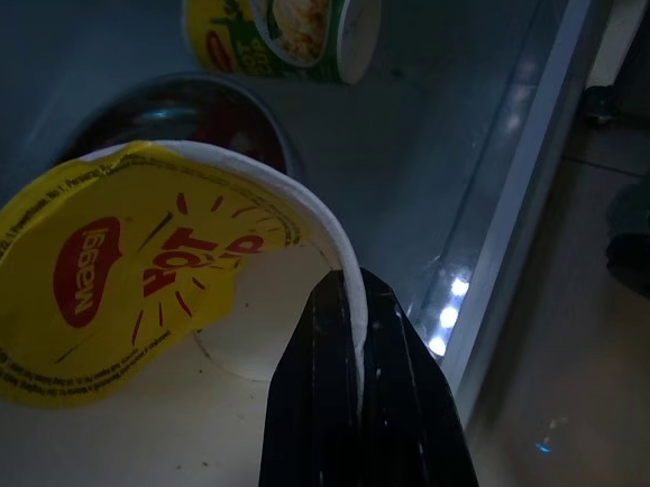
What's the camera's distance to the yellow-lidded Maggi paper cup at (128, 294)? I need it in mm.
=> ~110 mm
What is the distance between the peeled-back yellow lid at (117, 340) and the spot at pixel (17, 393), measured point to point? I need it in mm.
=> ~28 mm
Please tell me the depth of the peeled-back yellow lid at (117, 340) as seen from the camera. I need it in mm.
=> ~110 mm
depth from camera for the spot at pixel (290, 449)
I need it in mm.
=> ~65 mm
